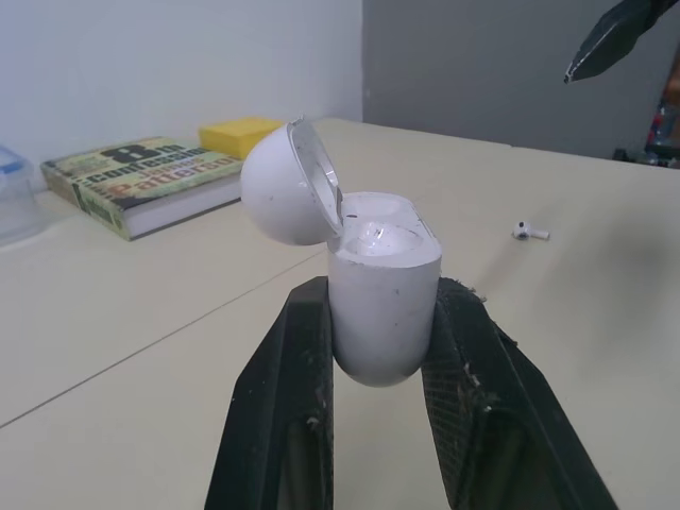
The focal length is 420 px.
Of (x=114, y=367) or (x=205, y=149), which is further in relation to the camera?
(x=205, y=149)

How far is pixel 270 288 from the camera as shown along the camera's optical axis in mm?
319

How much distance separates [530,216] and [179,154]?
0.426 metres

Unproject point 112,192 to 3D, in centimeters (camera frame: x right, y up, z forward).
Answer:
(-23.5, 6.5, 42.4)

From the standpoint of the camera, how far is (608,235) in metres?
0.373

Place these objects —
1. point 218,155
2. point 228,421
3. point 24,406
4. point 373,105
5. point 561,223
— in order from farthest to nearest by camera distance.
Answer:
point 373,105, point 218,155, point 561,223, point 24,406, point 228,421

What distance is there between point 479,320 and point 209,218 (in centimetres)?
40.9

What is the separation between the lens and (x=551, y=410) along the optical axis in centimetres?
6.1

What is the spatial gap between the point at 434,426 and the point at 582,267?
0.308m

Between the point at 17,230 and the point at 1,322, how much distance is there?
156 millimetres

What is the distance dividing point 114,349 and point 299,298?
23.6cm

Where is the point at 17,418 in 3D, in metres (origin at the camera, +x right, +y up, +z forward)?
(-0.172, -0.086, 0.219)

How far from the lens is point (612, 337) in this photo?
257 mm

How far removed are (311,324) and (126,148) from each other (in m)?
0.599

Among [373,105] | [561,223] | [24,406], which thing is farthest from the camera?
[373,105]

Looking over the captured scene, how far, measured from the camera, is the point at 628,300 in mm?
289

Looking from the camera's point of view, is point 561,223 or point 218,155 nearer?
point 561,223

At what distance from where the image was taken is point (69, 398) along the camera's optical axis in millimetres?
229

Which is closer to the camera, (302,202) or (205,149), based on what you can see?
(302,202)

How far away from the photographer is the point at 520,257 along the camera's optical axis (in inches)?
13.59

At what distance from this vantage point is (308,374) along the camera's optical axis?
2.46 inches

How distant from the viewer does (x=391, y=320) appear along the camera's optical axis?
2.82 inches

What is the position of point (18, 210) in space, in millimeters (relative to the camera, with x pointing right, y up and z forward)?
(-315, 44, 402)
